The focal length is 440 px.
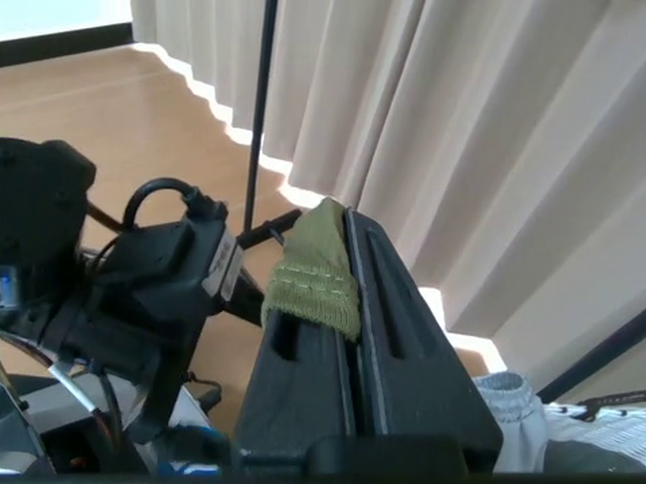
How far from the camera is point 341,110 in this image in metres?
1.020

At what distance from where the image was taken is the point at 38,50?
1475 mm

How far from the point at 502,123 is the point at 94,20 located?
1.571m

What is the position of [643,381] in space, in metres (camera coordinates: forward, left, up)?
(0.722, -0.516, -0.225)

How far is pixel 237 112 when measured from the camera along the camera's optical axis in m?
1.256

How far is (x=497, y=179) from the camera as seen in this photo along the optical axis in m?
0.865

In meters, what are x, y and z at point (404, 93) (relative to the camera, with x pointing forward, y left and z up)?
(0.864, -0.159, 0.291)

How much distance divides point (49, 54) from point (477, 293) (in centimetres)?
163.4

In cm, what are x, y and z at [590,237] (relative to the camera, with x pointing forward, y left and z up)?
(79.0, -47.1, 0.8)

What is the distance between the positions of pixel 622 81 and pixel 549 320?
1.599 feet

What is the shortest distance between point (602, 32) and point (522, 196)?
30.1 centimetres

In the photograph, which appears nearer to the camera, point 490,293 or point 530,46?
point 530,46

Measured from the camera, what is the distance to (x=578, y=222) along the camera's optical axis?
78.7 centimetres

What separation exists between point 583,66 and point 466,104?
0.624 feet

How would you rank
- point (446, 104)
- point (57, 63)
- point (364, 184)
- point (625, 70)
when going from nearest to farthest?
point (625, 70), point (446, 104), point (364, 184), point (57, 63)

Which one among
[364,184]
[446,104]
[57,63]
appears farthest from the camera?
[57,63]

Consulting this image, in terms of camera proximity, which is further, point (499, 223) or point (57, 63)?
point (57, 63)

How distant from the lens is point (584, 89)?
0.681 m

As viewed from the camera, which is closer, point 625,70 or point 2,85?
point 625,70

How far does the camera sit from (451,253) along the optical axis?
105.0 cm

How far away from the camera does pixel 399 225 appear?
112.0 centimetres

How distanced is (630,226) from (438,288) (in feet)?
1.551

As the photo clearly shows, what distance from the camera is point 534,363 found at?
0.968 meters
